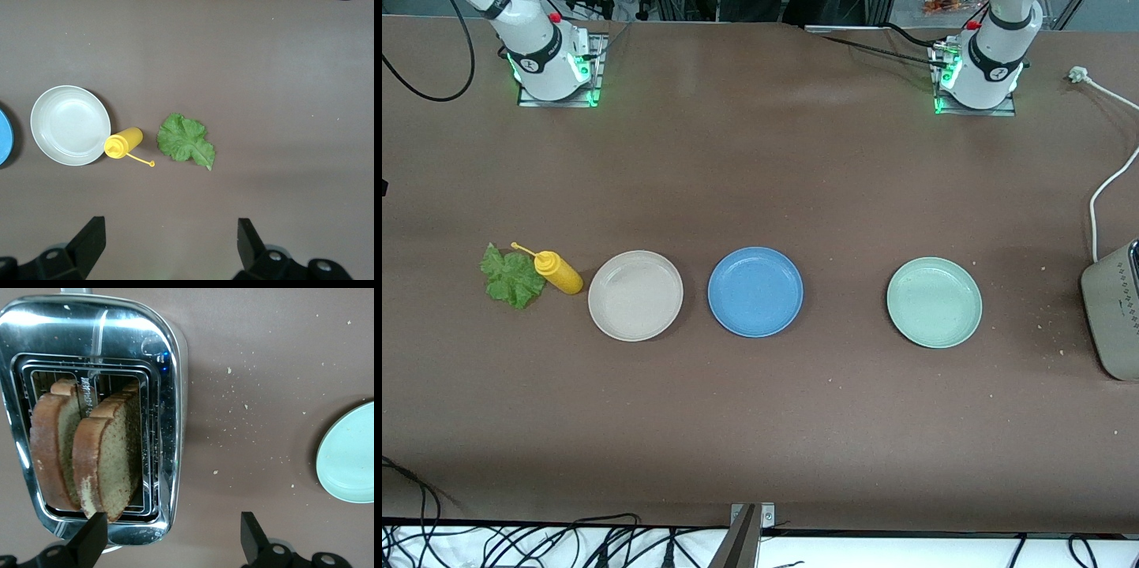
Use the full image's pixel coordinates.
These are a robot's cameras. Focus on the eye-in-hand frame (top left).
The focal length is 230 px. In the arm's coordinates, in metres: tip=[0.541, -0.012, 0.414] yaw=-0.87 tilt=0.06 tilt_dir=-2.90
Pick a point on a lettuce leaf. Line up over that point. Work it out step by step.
Lettuce leaf: pixel (186, 141)
Going straight down, the gripper lands at: (186, 138)
Gap right in the picture ≈ 0.000 m
Gap up in the picture ≈ -0.009 m
Picture right, in the arm's axes = (cos(yaw), sin(yaw)) = (cos(-0.87), sin(-0.87)) = (0.645, -0.764)
Picture up, in the arm's axes = (-sin(yaw), cos(yaw)) = (0.764, 0.645)
Move = gap right × picture right + gap up × picture up = 0.000 × (0.645, -0.764) + (-0.009) × (0.764, 0.645) = (-0.007, -0.006) m
New position = tip + move = (0.541, -0.012) + (-0.007, -0.006) = (0.534, -0.018) m
Distance to move = √((-0.007)² + (-0.006)²) = 0.009 m
Lined up already (within 0.02 m)? 0.009 < 0.02, so yes
